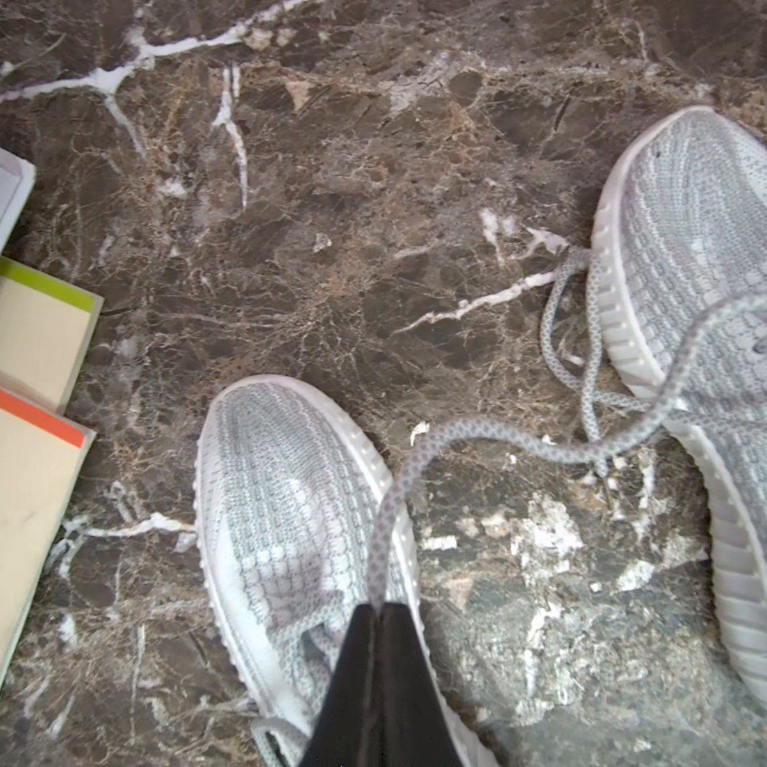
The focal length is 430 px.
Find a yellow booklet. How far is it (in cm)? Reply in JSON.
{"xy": [26, 337], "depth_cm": 22.1}
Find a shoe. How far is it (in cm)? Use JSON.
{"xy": [290, 470], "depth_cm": 18.9}
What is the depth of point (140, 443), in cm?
21.8
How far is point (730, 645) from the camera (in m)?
0.182
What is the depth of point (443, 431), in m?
0.208
